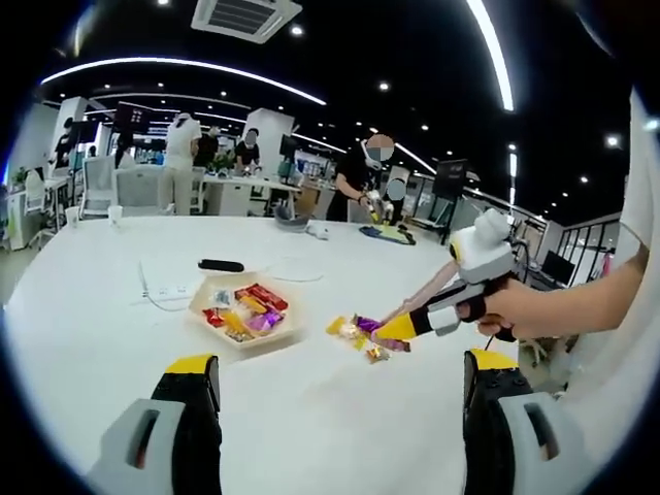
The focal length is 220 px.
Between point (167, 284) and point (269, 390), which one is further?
point (167, 284)

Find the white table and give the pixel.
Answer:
[103,309]

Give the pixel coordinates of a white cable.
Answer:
[149,298]

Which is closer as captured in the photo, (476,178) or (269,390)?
(269,390)

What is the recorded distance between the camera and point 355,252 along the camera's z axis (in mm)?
908

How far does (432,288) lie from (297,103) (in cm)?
605.1

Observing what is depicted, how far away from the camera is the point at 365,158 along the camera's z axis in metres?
1.49

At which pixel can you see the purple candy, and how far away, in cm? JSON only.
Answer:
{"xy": [366, 326], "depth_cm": 25.9}

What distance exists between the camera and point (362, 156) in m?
1.49

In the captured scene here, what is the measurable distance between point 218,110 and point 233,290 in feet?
21.90

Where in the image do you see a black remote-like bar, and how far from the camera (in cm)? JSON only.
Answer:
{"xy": [221, 266], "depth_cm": 47.6}

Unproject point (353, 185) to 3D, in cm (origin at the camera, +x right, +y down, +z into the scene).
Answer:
(11.6, -50.2, 153.4)

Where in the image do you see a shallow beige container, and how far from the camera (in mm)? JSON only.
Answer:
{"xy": [292, 328], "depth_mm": 338}

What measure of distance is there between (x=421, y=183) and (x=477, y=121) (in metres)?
2.48

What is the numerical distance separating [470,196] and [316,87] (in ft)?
16.29

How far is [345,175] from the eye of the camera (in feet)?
4.99

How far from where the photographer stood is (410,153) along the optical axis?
5.14m

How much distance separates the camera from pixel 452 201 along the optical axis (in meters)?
1.70

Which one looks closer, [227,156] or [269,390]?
[269,390]

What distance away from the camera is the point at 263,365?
27.5 cm

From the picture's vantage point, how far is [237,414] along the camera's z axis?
0.612 ft

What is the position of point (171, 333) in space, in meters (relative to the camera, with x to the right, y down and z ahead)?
(-0.262, 0.126, 0.255)
